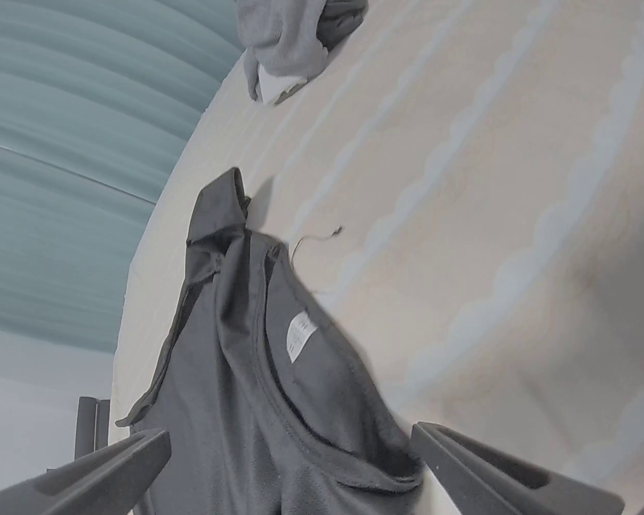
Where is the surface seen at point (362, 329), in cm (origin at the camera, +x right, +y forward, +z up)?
(2.3, 14.5, -4.0)

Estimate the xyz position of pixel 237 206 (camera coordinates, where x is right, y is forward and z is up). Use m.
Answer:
(-0.079, 0.246, 0.050)

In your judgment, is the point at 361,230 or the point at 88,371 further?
the point at 88,371

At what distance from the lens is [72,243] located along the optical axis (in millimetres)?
1260

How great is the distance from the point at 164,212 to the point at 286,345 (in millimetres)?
825

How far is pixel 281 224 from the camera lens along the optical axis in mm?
239

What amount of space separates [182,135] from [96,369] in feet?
6.970

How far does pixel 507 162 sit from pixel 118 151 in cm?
166.0

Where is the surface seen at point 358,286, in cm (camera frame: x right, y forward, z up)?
(2.2, 15.8, -1.7)

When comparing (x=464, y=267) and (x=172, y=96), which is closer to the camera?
(x=464, y=267)

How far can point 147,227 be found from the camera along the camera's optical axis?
1.120 metres

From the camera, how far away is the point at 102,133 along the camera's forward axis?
1.064 meters

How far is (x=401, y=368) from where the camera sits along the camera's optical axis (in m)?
0.121

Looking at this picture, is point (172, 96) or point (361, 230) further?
point (172, 96)

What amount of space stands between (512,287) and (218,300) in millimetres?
215

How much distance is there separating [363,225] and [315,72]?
24.0cm

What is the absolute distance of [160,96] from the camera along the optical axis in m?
1.115

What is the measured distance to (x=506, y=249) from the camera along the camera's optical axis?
108mm

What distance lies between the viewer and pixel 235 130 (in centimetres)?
47.7

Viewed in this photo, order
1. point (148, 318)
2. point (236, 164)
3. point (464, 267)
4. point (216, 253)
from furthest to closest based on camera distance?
point (148, 318)
point (236, 164)
point (216, 253)
point (464, 267)

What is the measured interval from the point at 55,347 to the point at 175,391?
8.279 feet

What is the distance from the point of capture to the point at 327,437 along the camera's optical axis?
0.395 feet

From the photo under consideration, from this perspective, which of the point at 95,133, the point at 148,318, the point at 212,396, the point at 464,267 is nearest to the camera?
the point at 464,267
